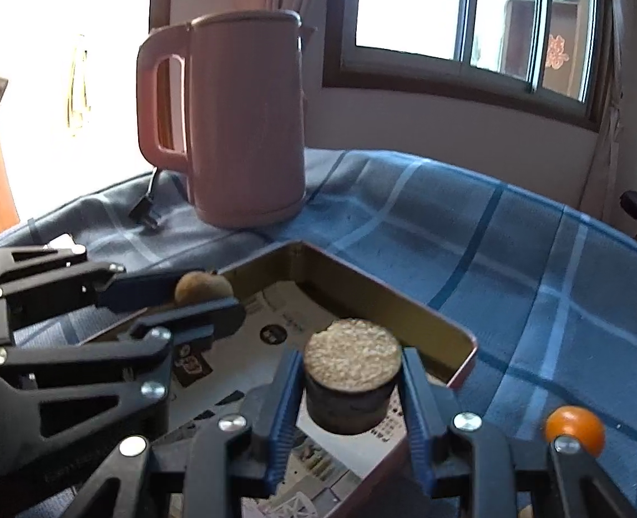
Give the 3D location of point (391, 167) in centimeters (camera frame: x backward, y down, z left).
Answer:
(-38.6, -10.9, -8.5)

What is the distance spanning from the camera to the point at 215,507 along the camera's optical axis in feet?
0.165

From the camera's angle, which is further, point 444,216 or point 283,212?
point 283,212

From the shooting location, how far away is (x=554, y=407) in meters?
0.163

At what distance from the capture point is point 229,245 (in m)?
0.318

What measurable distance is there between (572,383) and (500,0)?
1.698m

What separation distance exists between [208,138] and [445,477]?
13.44 inches

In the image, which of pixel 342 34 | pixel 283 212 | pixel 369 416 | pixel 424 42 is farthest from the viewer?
pixel 424 42

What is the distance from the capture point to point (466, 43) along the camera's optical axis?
1.110 meters

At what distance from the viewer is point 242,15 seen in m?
0.250

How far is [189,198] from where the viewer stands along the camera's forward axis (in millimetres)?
375

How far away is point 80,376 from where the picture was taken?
0.083 metres

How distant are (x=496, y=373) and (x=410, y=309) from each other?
0.081 meters

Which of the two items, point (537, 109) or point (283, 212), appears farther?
point (537, 109)

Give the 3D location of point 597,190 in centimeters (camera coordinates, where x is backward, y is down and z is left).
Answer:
(-166.2, -48.8, -183.6)

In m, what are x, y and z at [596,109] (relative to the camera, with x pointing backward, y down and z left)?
(-1.465, -0.992, -1.738)

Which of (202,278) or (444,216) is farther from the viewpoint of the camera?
(444,216)

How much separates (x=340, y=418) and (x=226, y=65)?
31.0 cm

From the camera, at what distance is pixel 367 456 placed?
15.1 centimetres

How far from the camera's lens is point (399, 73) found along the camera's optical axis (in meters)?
1.085

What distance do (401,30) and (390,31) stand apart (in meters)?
0.051

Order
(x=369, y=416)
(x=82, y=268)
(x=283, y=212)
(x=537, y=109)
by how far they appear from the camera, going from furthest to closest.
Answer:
1. (x=537, y=109)
2. (x=283, y=212)
3. (x=82, y=268)
4. (x=369, y=416)

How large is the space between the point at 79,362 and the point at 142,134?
0.311m
